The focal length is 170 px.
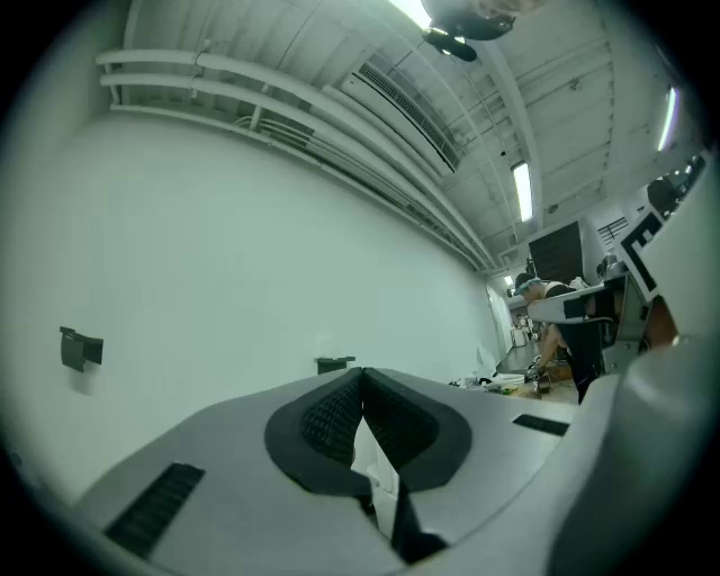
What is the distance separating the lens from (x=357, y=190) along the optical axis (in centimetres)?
169.9

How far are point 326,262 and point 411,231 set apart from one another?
1502mm

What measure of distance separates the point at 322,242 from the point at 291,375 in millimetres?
887

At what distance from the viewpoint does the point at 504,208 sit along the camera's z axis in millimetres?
2455

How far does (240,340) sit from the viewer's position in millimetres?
694

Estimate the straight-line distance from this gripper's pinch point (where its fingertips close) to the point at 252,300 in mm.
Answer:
888

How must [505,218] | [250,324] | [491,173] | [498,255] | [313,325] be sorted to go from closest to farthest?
1. [250,324]
2. [313,325]
3. [491,173]
4. [505,218]
5. [498,255]

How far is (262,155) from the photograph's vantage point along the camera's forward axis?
1.070 metres

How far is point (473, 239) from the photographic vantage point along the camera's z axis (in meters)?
2.626

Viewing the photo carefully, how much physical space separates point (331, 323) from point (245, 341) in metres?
0.494

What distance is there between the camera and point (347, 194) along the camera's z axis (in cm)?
156.8

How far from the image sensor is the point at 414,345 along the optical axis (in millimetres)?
1484

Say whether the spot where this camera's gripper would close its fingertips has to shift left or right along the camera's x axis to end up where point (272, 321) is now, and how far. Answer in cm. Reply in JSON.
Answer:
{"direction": "left", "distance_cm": 47.3}

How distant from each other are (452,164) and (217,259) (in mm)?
2297

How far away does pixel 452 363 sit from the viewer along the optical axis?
74.06 inches

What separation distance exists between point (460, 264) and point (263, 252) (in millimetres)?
3653

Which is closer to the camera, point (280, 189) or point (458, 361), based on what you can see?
point (280, 189)

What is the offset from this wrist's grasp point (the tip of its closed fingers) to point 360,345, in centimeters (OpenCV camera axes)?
(-1.4, 35.4, 100.5)

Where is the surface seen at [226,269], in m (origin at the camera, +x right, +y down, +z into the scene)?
(-0.701, -0.087, 0.746)

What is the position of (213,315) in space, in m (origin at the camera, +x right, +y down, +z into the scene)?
(-0.702, 0.140, 0.648)

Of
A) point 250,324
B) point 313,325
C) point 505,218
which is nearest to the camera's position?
point 250,324

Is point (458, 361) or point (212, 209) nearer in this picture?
point (212, 209)

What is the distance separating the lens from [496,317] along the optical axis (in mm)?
4529

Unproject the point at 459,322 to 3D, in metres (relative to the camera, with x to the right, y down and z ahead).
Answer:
(1.510, 0.560, 2.374)

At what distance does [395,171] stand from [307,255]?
4.076 feet

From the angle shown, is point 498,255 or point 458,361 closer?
point 458,361

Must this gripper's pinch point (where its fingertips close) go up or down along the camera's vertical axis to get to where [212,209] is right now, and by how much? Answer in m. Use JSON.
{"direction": "up", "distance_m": 0.503}
